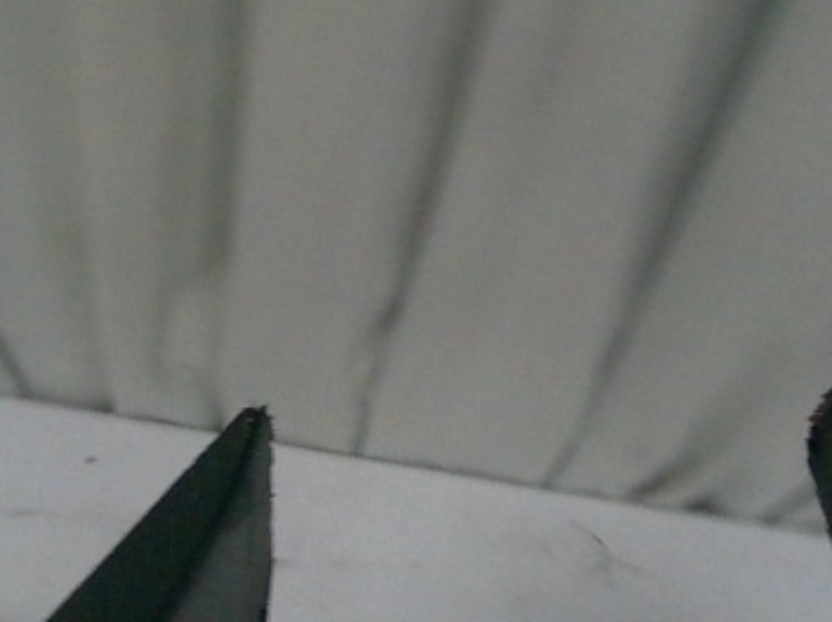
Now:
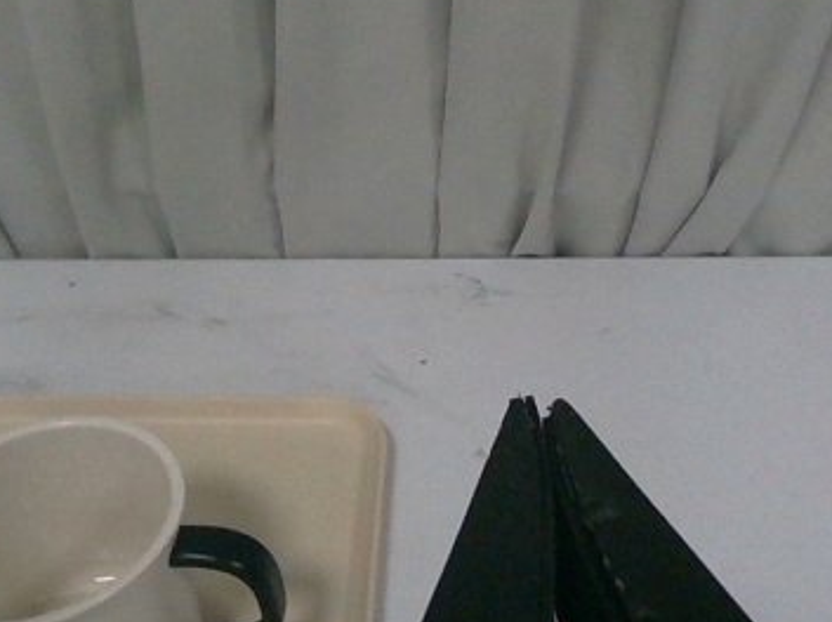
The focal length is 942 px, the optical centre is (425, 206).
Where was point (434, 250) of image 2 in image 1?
[546, 482]
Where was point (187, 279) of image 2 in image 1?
hidden
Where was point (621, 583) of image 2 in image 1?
on the gripper
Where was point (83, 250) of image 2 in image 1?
[110, 405]
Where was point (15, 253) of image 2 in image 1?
[21, 393]
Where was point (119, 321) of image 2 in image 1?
hidden
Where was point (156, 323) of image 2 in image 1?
hidden
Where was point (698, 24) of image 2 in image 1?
out of view
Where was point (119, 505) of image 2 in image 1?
out of view
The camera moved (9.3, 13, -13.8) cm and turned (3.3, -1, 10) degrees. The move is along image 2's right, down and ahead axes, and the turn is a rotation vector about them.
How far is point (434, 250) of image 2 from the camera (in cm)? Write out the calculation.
Same point in image 1: (546, 482)
Lens distortion: small
Without the rotation = (546, 482) rotated by (-3.3, 1, -10) degrees = (617, 515)
Shift in y = 515 - 250 = 265 px
Pixels from centre = 515 - 206 = 309 px
Depth = (focal length * move down - pixels from centre * move ahead) / shift = (942 * 13 - 309 * (-13.8)) / 265 = (12246 - (-4264.2)) / 265 = 16510.2 / 265 = 62.3 cm
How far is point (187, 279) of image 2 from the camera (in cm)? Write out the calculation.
Same point in image 1: hidden, so can't triangulate
Estimated depth: about 60.7 cm
